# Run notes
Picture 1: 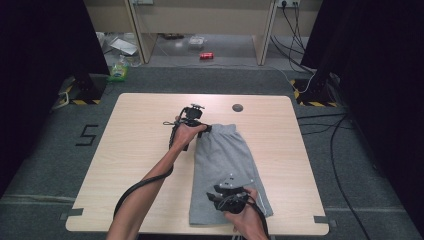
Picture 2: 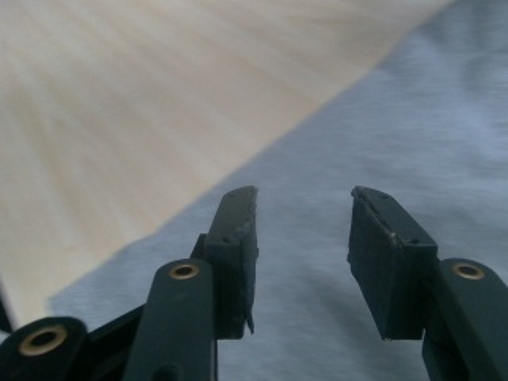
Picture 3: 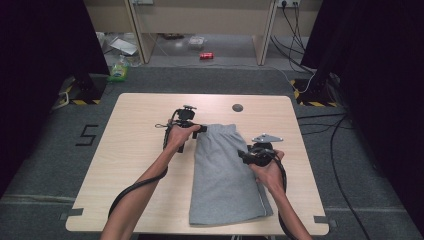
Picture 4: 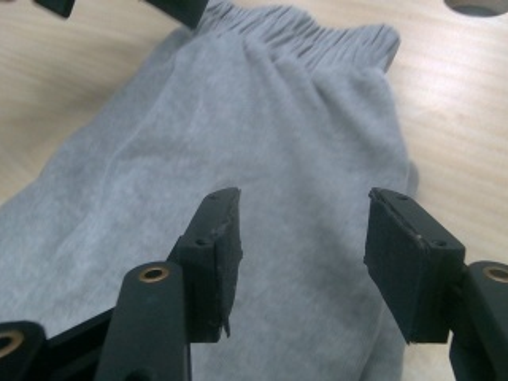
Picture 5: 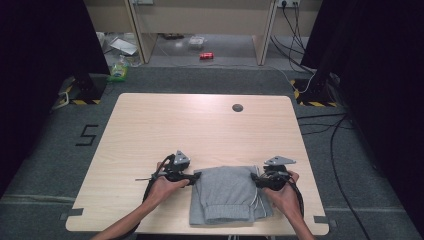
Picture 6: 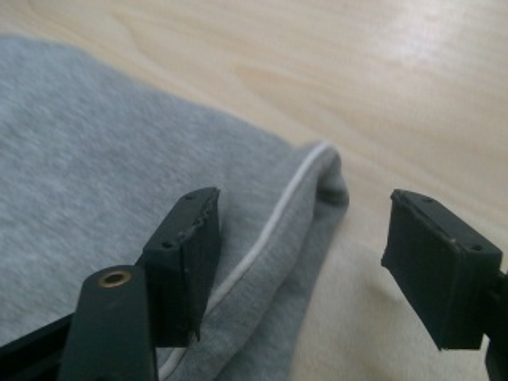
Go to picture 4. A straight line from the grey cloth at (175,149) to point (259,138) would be 5.0 cm long.
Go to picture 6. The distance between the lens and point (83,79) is 15.8 cm.
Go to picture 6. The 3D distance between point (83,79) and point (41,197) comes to 6.4 cm.
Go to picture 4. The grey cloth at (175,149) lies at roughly 20.4 cm from the camera.
